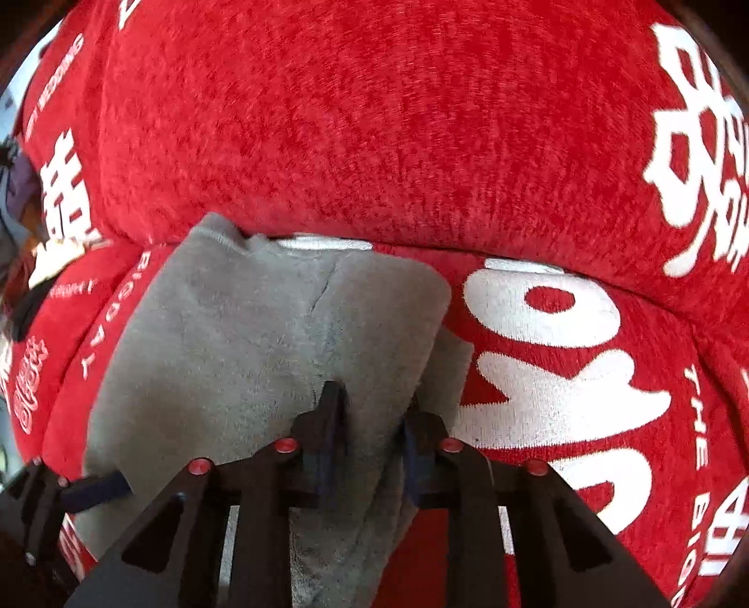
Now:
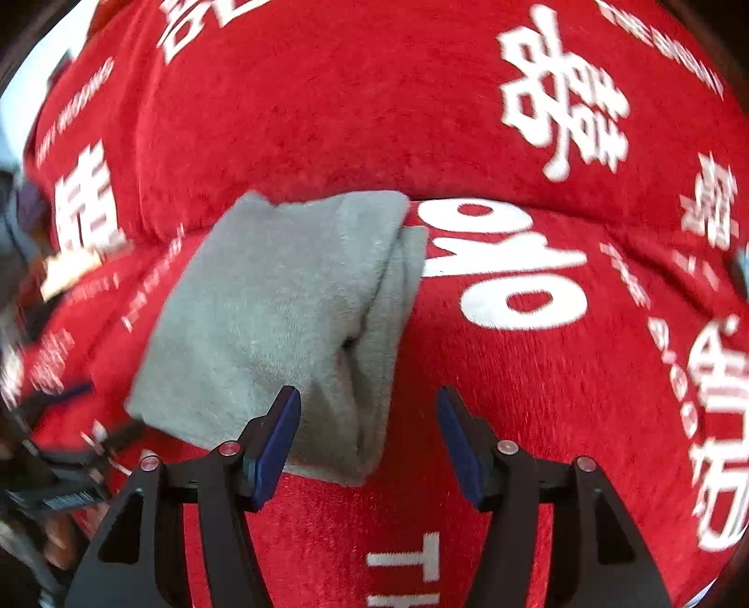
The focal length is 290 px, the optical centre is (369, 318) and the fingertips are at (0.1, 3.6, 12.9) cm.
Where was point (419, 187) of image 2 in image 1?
[472, 242]
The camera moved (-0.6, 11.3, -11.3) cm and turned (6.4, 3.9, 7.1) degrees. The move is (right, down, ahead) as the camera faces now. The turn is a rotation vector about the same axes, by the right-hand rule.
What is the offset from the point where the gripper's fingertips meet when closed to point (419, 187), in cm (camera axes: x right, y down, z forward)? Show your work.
Same point in image 1: (472, 242)
Lens distortion: too large to triangulate
Estimated depth ~ 30.0 cm
Right of the camera ~ 5.6 cm
Down from the camera ~ -14.8 cm
Offset = (right, down, depth) - fingertips = (5.6, -14.8, 30.0) - (0.1, 3.6, 12.9) = (5.5, -18.4, 17.1) cm
Between the fingers? no
